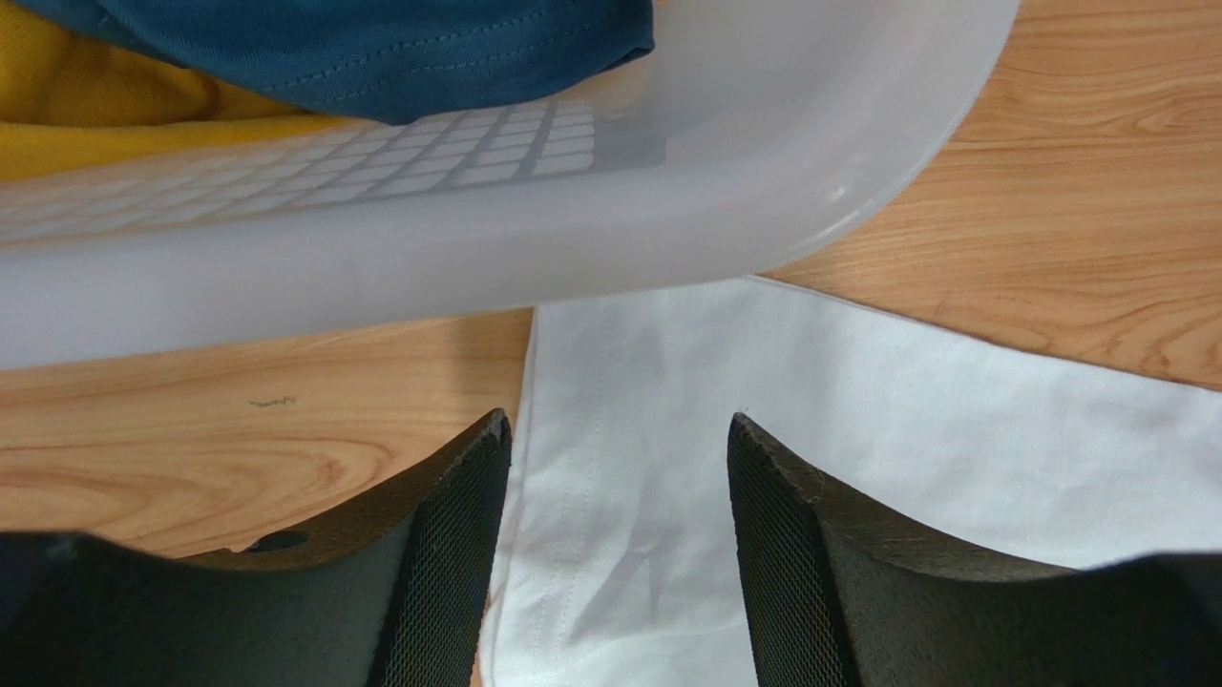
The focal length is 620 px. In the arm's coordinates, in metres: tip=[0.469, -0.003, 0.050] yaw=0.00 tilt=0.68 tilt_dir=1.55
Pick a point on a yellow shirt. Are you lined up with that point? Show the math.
Yellow shirt: pixel (99, 106)
Going straight down, the gripper lands at: (615, 387)
Error right in the picture ~ -0.118 m
Error up in the picture ~ 0.073 m
Picture right, in the arm's axes = (cos(yaw), sin(yaw)) = (cos(0.00), sin(0.00)) = (1.000, 0.000)
Picture up, in the arm's axes = (-sin(yaw), cos(yaw)) = (0.000, 1.000)
Move = error right * picture right + error up * picture up = -0.118 * (1.000, 0.000) + 0.073 * (0.000, 1.000) = (-0.118, 0.073) m
Goal = tip + move = (0.469, -0.003) + (-0.118, 0.073) = (0.351, 0.070) m
Distance to move = sqrt((-0.118)**2 + 0.073**2) = 0.139 m
Lined up (within 0.02 m)? 0.139 >= 0.02, so no
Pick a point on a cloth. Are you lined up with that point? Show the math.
Cloth: pixel (1045, 454)
Going straight down, the gripper lands at: (615, 387)
Error right in the picture ~ 0.137 m
Error up in the picture ~ -0.022 m
Picture right, in the arm's axes = (cos(yaw), sin(yaw)) = (cos(0.00), sin(0.00)) = (1.000, 0.000)
Picture up, in the arm's axes = (-sin(yaw), cos(yaw)) = (0.000, 1.000)
Move = error right * picture right + error up * picture up = 0.137 * (1.000, 0.000) + (-0.022) * (0.000, 1.000) = (0.137, -0.022) m
Goal = tip + move = (0.469, -0.003) + (0.137, -0.022) = (0.606, -0.025) m
Distance to move = sqrt(0.137**2 + (-0.022)**2) = 0.139 m
Lined up (within 0.02 m)? 0.139 >= 0.02, so no
